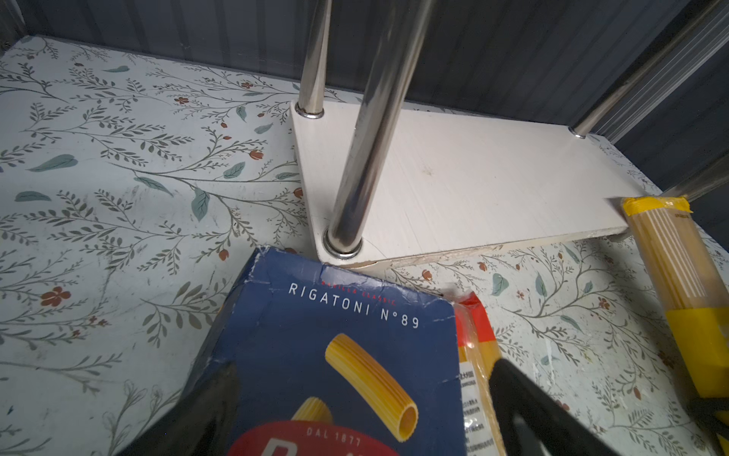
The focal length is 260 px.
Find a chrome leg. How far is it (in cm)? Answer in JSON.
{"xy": [406, 27], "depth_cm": 9.1}
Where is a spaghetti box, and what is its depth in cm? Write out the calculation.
Location: (340, 345)
Endpoints: (200, 351), (457, 351)
Size in the image = 457 − 200 = 257 px
Physical size ≈ 14.8 cm
Distance = focal length × physical size ÷ size in the image = 260 × 14.8 ÷ 257 = 15.0 cm
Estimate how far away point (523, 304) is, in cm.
28.5
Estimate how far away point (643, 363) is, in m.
0.28
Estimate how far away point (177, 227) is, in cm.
23.4
